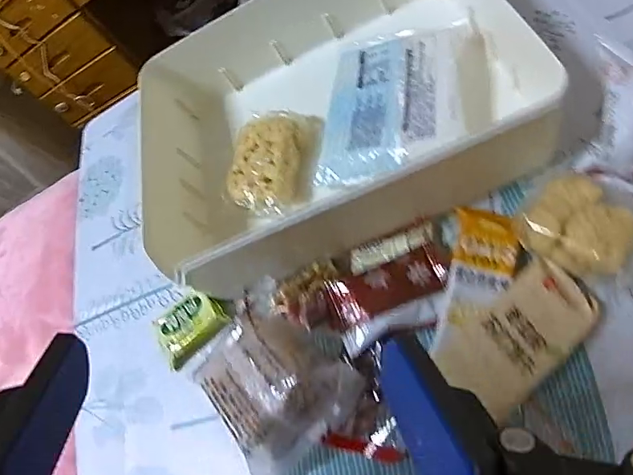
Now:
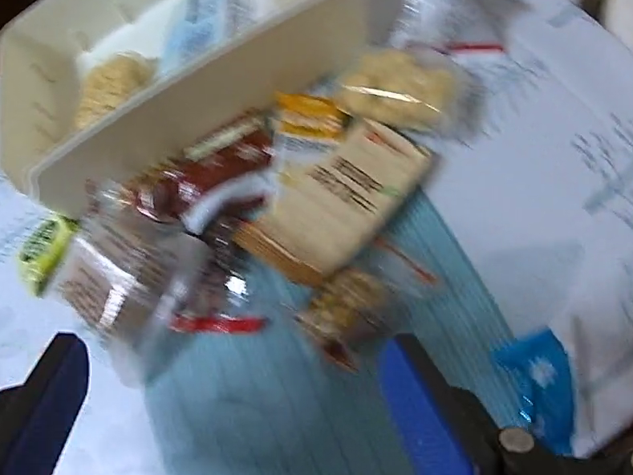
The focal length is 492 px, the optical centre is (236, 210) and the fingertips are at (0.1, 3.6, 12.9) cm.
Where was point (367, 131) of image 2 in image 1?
[543, 275]
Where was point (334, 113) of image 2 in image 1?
[511, 242]
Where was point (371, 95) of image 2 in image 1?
[555, 239]
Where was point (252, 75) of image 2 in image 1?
[433, 189]
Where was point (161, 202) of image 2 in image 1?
[320, 313]
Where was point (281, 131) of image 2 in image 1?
[455, 258]
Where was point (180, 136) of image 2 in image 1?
[346, 238]
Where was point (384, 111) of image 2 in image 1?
[564, 257]
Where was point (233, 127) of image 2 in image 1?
[403, 237]
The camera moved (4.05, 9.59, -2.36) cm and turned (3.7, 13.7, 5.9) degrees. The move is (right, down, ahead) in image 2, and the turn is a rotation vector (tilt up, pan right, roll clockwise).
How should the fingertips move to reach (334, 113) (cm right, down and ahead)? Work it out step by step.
Same point in image 1: (511, 242)
Lens distortion: significant, but it mostly cancels in the depth
Without the rotation = (511, 242) rotated by (-3.7, -13.7, -5.9) degrees = (377, 249)
Parallax in y = 249 - 113 = 136 px
Pixels from centre = 249 - 210 = 39 px
Depth = (focal length · move down - pixels from centre · move ahead) / parallax = (492 · 9.59 - 39 · (-2.36)) / 136 = (4718.28 - (-92.04)) / 136 = 4810.32 / 136 = 35.4 cm
Right of the camera ≈ 7.2 cm
Down from the camera ≈ -7.2 cm
Offset = (right, down, depth) - fingertips = (7.2, -7.2, 35.4) - (0.1, 3.6, 12.9) = (7.1, -10.8, 22.5) cm
Between the fingers? no
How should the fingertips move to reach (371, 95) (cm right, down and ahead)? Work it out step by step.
Same point in image 1: (555, 239)
Lens distortion: significant, but it mostly cancels in the depth
Without the rotation = (555, 239) rotated by (-3.7, -13.7, -5.9) degrees = (411, 242)
Parallax in y = 242 - 95 = 147 px
Pixels from centre = 242 - 210 = 32 px
Depth = (focal length · move down - pixels from centre · move ahead) / parallax = (492 · 9.59 - 32 · (-2.36)) / 147 = (4718.28 - (-75.52)) / 147 = 4793.8 / 147 = 32.6 cm
Right of the camera ≈ 9.4 cm
Down from the camera ≈ -8.1 cm
Offset = (right, down, depth) - fingertips = (9.4, -8.1, 32.6) - (0.1, 3.6, 12.9) = (9.3, -11.7, 19.7) cm
Between the fingers? no
